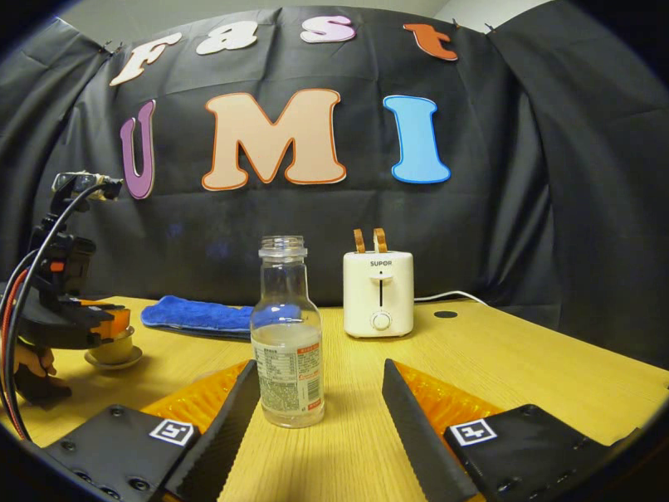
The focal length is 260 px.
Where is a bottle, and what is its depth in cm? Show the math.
Location: (285, 317)
Edges: (250, 335), (321, 328)
Apparent span = √((321 − 250)² + (335 − 328)²) = 71 px
Physical span ≈ 6.2 cm
Distance = focal length × physical span ÷ apparent span = 260 × 6.2 ÷ 71 = 22.7 cm
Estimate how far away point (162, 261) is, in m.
0.72
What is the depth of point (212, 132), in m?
0.69
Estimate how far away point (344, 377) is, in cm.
33.2
